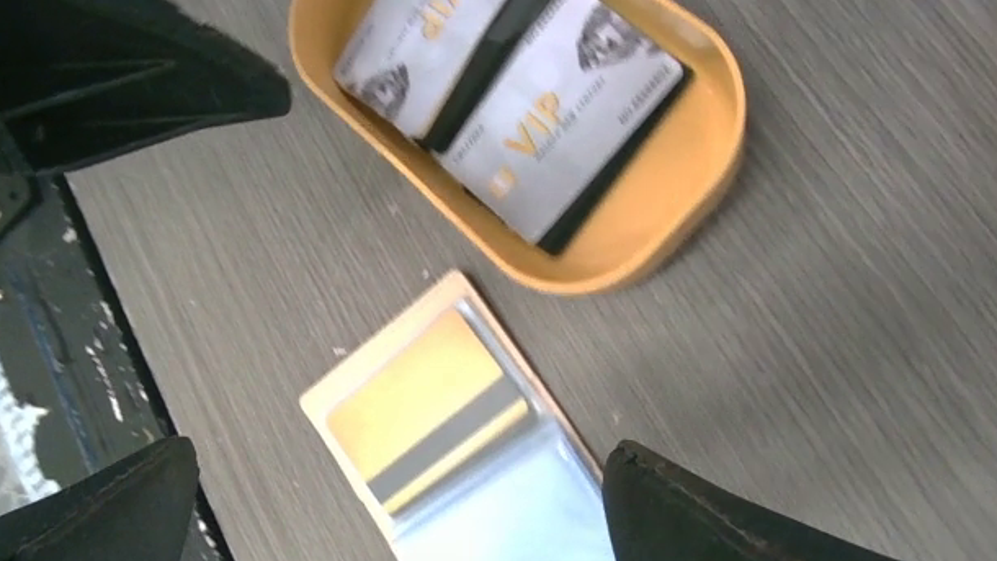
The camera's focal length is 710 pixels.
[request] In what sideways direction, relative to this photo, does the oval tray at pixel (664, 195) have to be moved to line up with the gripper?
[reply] Left
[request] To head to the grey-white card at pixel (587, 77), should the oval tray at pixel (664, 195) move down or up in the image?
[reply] Up
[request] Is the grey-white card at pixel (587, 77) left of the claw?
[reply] No
